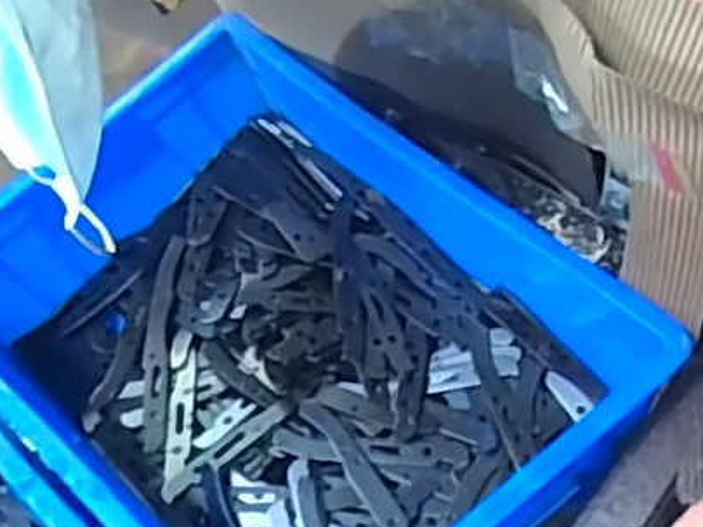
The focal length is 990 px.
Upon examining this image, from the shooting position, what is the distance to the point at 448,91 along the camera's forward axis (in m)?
0.636

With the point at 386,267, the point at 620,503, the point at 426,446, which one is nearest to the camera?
the point at 620,503

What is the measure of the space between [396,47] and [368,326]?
0.186 m

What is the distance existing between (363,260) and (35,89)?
31.9cm

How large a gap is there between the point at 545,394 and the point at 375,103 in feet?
0.804

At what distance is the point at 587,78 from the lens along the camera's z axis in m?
0.442

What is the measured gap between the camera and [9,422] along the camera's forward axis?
60.1 centimetres

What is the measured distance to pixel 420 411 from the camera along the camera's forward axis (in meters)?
0.638

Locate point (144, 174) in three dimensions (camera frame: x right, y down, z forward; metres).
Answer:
(-0.150, -0.066, 0.744)

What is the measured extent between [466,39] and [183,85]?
23.7cm

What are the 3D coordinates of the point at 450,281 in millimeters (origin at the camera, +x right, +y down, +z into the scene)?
(70, 13, 682)

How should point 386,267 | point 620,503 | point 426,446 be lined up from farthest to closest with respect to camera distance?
point 386,267, point 426,446, point 620,503

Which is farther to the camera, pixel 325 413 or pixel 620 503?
pixel 325 413

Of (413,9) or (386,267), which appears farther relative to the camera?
(386,267)

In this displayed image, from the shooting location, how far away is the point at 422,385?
648mm

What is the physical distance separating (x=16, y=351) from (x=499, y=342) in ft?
1.197

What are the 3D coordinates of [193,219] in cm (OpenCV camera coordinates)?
(-11.7, -3.3, 76.0)

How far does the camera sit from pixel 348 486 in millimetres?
631

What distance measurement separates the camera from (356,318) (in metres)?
0.674

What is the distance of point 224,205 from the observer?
0.756 metres

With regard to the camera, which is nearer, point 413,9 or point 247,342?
point 413,9

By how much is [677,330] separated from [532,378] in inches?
4.85

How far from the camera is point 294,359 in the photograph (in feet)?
2.191
